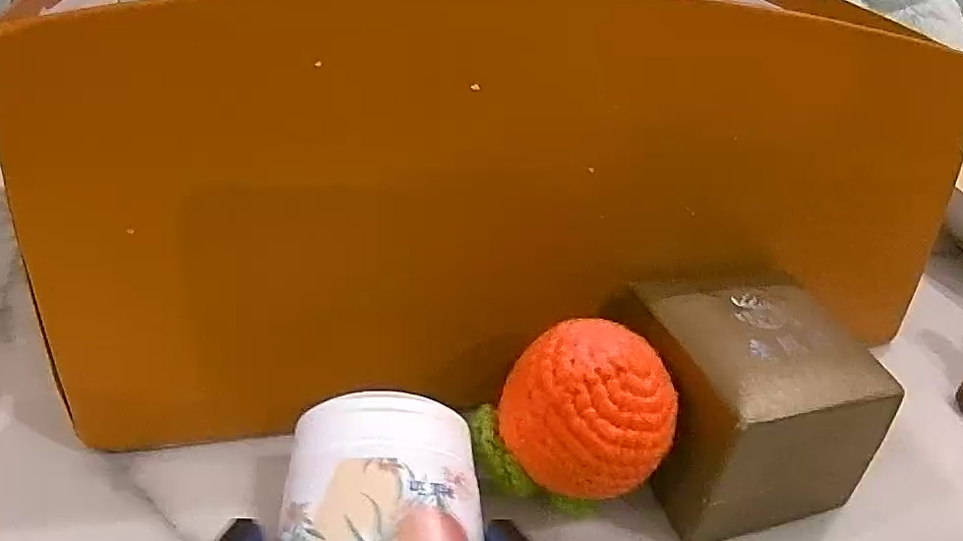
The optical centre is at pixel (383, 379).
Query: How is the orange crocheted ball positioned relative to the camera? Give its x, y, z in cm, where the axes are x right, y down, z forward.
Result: 4.3, 0.9, 14.8
